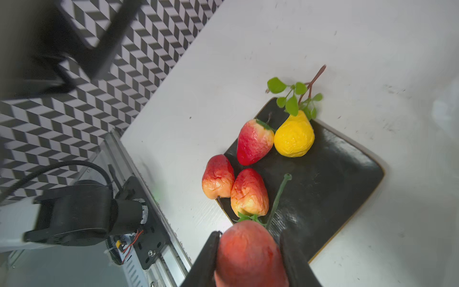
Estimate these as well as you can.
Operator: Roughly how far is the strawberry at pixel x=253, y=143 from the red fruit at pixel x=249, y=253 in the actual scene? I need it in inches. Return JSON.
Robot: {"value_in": 7.3}
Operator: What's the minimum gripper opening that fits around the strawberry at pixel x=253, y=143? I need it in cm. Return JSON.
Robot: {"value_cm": 5.3}
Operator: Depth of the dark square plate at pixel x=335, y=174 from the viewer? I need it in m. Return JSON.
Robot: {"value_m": 0.223}
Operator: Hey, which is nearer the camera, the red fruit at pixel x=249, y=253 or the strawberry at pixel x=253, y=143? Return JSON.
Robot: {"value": "red fruit"}
